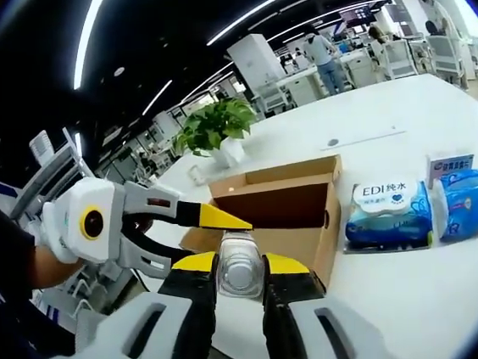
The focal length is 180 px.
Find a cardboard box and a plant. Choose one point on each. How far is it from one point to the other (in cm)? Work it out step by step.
Cardboard box: at (289, 202), depth ≈ 32.5 cm
Plant: at (225, 118), depth ≈ 71.4 cm
Gap in the image plane ≈ 31.6 cm
Depth gap = 71.4 - 32.5 = 38.9 cm
Distance = √(gap in the image plane² + depth gap²) = √(31.6² + 38.9²) = 50.1 cm
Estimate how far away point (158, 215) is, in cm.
15.0
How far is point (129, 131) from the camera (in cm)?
511.2
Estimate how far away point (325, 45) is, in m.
1.891
